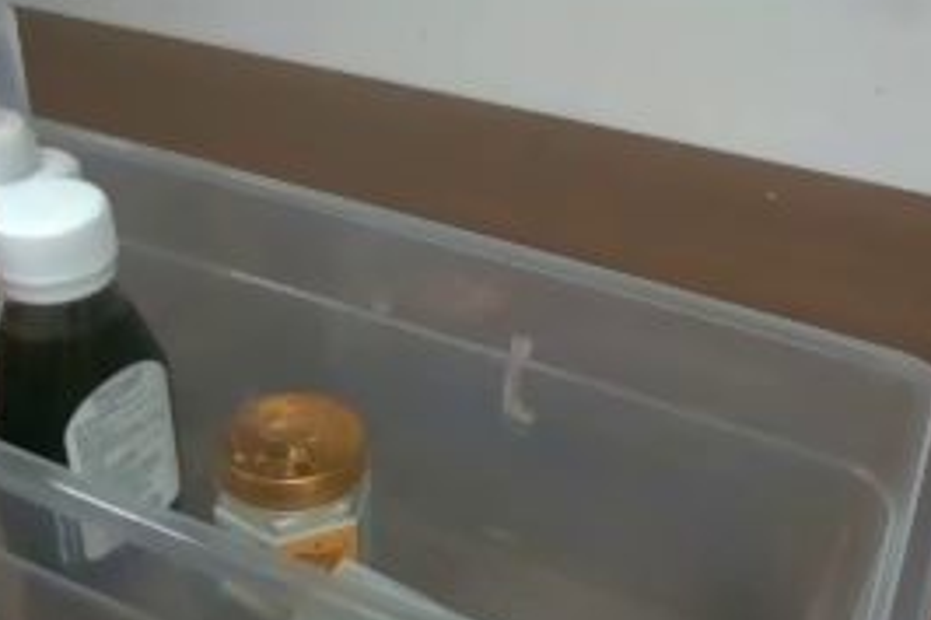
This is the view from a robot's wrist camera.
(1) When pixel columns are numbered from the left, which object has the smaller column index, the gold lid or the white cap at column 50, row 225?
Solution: the white cap
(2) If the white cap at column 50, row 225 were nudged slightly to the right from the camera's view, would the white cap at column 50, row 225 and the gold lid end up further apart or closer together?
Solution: closer together
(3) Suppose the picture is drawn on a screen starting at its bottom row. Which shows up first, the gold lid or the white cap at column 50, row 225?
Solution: the gold lid
